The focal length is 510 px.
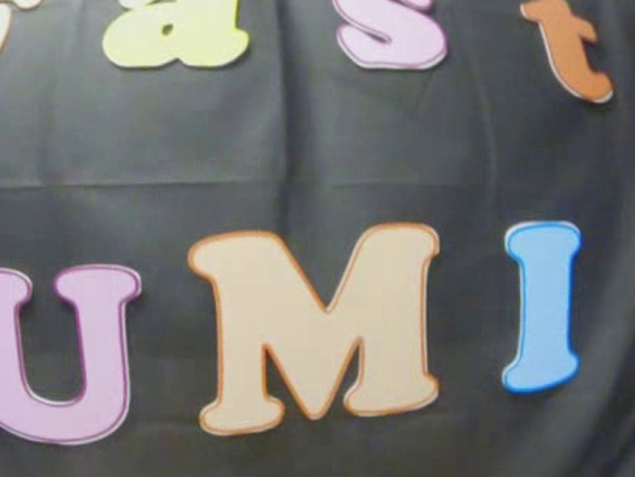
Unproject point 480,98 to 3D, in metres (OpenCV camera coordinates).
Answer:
(0.285, -0.274, 0.813)

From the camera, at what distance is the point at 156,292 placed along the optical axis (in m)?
0.656

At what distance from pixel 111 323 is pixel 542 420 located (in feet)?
2.397

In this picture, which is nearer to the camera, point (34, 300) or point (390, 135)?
point (34, 300)

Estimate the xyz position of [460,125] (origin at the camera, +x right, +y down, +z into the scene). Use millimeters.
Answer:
(238, -213, 795)

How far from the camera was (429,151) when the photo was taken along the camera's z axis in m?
0.774

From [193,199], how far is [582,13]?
983 millimetres

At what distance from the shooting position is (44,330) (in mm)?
617

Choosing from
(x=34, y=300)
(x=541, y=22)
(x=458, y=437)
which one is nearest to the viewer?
(x=34, y=300)

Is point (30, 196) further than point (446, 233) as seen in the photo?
No

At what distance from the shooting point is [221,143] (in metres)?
0.704

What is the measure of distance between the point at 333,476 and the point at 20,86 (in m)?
0.830

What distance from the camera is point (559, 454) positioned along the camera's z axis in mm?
781

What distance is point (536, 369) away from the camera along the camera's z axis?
0.781m

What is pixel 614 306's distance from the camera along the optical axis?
2.743 ft

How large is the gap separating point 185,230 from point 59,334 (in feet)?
0.796

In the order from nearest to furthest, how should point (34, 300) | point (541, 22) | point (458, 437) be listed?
1. point (34, 300)
2. point (458, 437)
3. point (541, 22)

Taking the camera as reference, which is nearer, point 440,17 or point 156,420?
point 156,420

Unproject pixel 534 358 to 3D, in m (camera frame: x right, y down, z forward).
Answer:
(0.374, 0.215, 0.782)

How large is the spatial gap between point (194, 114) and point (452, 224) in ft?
1.393

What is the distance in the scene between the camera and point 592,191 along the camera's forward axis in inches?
33.52

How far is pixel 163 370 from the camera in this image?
644 mm

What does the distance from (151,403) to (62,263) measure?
10.08 inches
